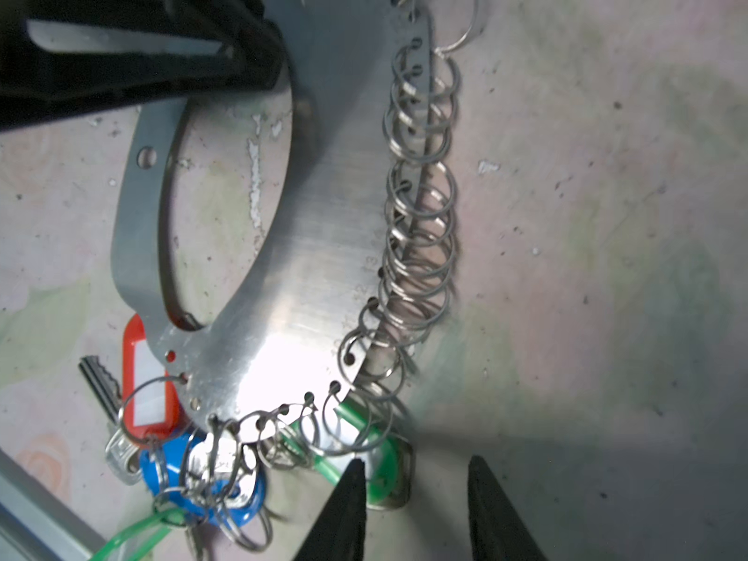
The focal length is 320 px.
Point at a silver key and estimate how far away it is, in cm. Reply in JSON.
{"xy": [122, 452], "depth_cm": 12.4}
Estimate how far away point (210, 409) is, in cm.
11.3
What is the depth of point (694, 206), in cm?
9.7
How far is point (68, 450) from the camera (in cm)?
12.8
